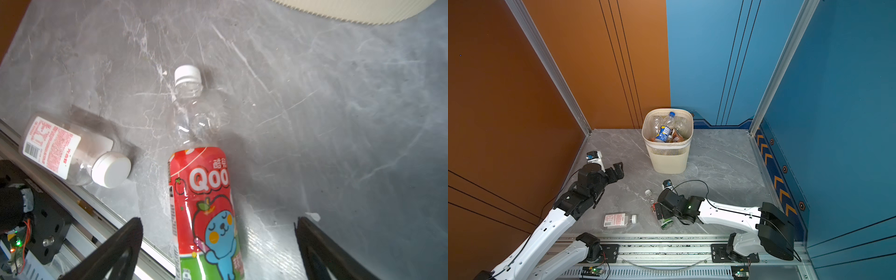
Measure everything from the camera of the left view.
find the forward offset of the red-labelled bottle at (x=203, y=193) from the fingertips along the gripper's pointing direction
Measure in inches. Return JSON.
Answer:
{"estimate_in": 1.4}
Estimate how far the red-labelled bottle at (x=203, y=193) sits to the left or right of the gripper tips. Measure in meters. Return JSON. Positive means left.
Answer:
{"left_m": 0.011}
